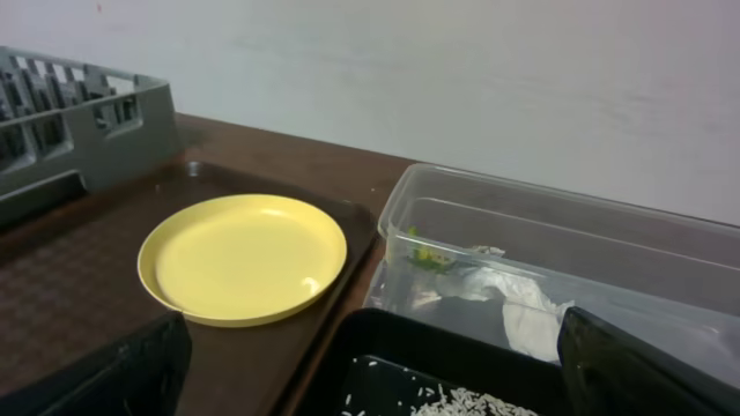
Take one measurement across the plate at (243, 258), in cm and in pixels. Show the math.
True span: about 18.2 cm
Edge pixels: (138, 260), (343, 260)
Span in the image = 343 - 138 = 205 px
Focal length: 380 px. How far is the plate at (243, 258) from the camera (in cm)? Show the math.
Distance = focal length * true span / span in the image = 380 * 18.2 / 205 = 33.7 cm
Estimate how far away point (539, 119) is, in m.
0.536
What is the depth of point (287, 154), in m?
0.589
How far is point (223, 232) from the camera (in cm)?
39.1
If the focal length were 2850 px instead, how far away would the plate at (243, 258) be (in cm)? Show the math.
Distance = focal length * true span / span in the image = 2850 * 18.2 / 205 = 253.0 cm
